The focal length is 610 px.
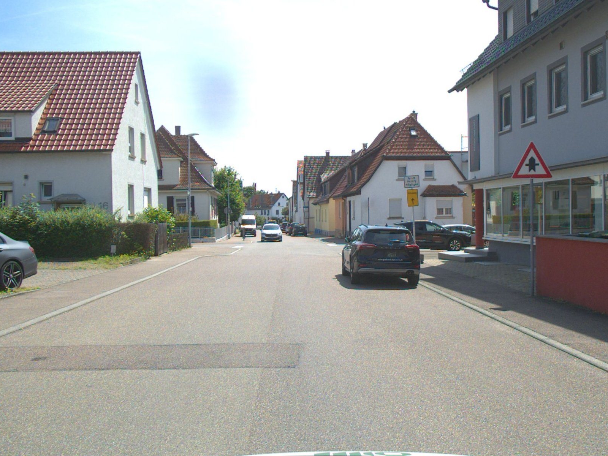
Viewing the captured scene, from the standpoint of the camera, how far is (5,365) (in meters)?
6.95

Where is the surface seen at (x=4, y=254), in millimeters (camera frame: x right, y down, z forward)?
(-6424, 537, 13482)

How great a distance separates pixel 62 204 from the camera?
2690cm

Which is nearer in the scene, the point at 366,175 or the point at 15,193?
the point at 15,193

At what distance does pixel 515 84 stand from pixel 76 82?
20404 millimetres

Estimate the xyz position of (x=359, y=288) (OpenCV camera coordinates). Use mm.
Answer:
(1375, 1413, 15080)

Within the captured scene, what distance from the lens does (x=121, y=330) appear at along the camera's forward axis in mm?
9285

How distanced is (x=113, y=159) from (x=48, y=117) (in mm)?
3783

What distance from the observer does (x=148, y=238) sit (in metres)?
24.8

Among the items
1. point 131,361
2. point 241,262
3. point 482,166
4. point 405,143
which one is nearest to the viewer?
point 131,361

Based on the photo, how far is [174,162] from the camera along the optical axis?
54646mm

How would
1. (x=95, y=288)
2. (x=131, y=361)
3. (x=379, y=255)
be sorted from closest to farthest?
(x=131, y=361)
(x=95, y=288)
(x=379, y=255)

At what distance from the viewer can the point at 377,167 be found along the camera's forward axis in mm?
46433

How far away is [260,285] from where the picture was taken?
51.3 ft

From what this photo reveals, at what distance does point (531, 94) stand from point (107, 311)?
1467cm

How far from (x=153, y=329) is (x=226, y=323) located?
1147mm

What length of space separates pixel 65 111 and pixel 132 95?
343 centimetres

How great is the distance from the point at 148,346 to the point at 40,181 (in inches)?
837

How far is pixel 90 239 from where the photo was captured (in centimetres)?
2440

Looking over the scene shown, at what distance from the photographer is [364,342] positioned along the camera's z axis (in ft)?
26.6

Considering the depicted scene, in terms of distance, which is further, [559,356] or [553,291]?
[553,291]

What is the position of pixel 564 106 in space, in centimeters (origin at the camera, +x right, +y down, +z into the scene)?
(746, -331, 1726)
